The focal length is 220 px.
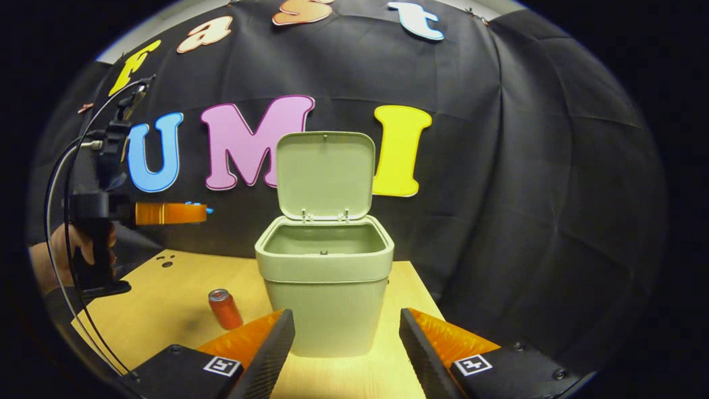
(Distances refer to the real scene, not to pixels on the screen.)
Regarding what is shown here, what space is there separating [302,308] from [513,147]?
726 millimetres

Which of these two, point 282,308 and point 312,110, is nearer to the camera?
point 282,308

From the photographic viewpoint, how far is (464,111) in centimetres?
55.4

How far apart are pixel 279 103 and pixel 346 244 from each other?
0.468m

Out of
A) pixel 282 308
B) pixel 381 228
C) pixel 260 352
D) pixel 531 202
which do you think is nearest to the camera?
pixel 260 352

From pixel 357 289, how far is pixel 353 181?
23.8 centimetres

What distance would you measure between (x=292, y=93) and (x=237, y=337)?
0.621 meters

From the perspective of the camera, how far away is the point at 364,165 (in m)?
0.424

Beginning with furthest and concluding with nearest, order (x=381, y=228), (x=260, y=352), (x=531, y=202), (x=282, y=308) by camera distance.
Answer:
(x=531, y=202) > (x=381, y=228) > (x=282, y=308) > (x=260, y=352)

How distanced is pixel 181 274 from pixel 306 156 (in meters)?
0.707

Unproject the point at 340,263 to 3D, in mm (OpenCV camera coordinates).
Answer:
(-18, 94, 270)

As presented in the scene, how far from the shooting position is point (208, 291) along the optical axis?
0.508 meters

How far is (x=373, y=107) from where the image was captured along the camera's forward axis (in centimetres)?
54.8

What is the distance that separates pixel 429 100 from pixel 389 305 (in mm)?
673

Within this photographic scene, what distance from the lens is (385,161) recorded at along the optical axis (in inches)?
23.83

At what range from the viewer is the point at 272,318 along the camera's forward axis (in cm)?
11.1

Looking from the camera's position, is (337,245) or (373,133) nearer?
(337,245)

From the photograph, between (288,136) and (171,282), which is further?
(171,282)

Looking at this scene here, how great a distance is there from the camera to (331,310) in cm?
29.0

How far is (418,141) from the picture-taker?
58.5 centimetres

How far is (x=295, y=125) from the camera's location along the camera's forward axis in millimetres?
551

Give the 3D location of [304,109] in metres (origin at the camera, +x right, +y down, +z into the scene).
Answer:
(-0.132, -0.285, 0.538)

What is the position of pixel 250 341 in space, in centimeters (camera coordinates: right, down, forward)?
(-5.5, 8.2, 8.0)
